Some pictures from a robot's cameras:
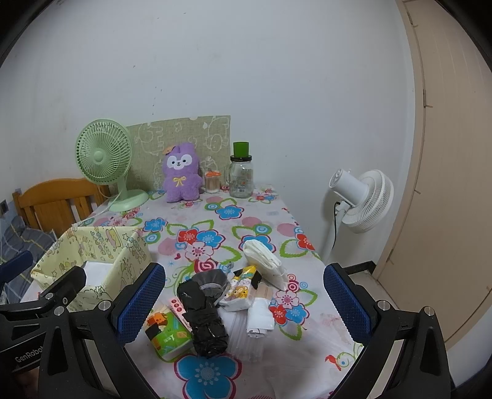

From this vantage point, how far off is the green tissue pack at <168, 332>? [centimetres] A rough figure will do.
20 centimeters
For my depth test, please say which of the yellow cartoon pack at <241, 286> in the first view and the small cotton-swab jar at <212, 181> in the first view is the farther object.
the small cotton-swab jar
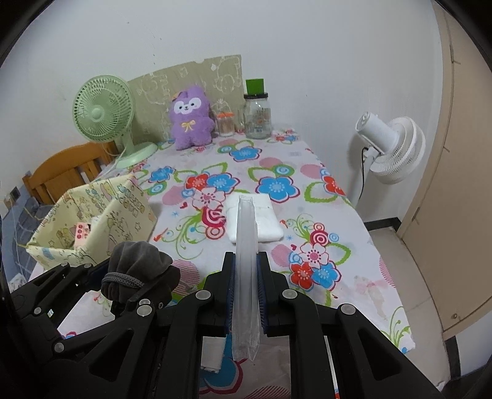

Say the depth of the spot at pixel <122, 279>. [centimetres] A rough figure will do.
10 centimeters
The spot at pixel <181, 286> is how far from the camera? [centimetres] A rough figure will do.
21 centimeters
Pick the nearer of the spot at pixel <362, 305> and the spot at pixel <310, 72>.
the spot at pixel <362, 305>
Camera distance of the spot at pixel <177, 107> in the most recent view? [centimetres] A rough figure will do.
52 centimeters
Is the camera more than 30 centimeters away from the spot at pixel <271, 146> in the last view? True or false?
true
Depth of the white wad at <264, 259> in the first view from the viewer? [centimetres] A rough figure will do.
26 centimeters
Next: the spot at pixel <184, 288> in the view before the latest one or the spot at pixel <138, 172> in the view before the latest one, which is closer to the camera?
the spot at pixel <184, 288> in the view before the latest one
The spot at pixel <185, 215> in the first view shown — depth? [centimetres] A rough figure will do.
55 centimeters
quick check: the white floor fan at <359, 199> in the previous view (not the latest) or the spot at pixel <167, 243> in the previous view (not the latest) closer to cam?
the spot at pixel <167, 243> in the previous view (not the latest)
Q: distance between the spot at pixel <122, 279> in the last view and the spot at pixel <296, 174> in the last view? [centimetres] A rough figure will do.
36 centimeters
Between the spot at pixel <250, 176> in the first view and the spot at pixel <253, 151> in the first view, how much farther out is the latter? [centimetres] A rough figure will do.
10 centimeters
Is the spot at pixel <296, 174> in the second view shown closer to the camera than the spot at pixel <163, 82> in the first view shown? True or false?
true
